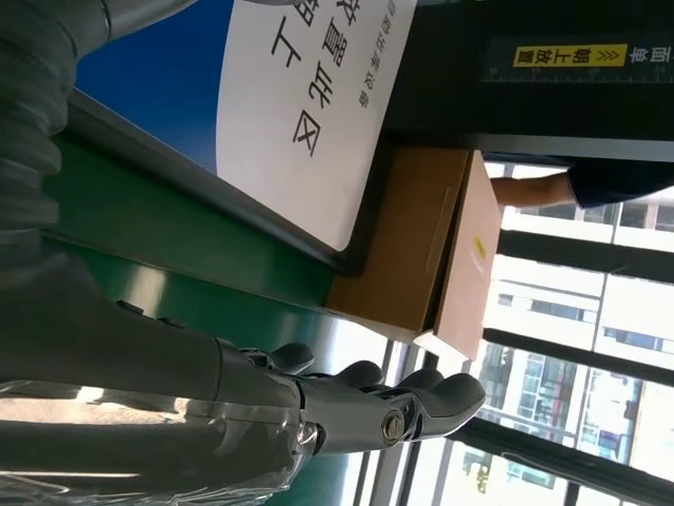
Q1. How far does the cardboard box at (434, 253) sit from pixel (636, 477), in feet?
A1. 9.5 feet

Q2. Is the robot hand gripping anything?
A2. No, it's empty.

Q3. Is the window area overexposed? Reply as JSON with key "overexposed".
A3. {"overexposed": true}

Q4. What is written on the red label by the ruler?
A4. The label is yellow, not red; it reads 朝上放置.

Q5. Let me know whether the cardboard box at (434, 253) is farther from the camera than 1 foot. True or false?
A5. True

